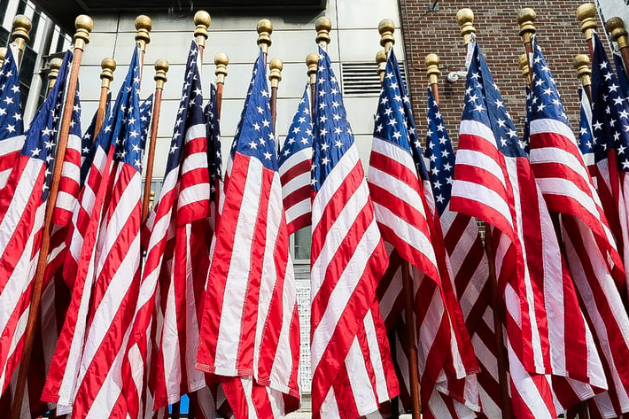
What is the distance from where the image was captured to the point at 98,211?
3.28 m

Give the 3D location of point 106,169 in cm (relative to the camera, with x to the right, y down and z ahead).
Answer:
(-148, -29, 341)

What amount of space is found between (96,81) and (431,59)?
27.2 ft

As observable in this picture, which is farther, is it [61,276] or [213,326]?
[61,276]

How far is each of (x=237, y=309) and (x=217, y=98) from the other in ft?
6.01

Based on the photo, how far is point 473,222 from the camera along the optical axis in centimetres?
366

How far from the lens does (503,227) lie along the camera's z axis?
291 cm

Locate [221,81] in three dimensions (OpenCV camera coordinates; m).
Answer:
(-0.79, -1.10, 4.04)

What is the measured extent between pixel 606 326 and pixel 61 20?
12223 millimetres

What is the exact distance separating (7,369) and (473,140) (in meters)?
3.19

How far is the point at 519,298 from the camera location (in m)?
2.85

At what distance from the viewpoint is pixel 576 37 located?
10.1 meters

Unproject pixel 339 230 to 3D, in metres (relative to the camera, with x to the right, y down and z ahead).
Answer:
(0.16, 0.12, 3.10)

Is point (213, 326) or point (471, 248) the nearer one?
point (213, 326)

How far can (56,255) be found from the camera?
369 cm

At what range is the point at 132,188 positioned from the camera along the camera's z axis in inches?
128

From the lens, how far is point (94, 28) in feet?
34.2

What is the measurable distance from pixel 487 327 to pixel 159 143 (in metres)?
7.75

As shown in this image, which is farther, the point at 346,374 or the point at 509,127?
the point at 509,127

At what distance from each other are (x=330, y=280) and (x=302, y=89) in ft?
24.5

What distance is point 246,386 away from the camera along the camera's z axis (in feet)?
9.56
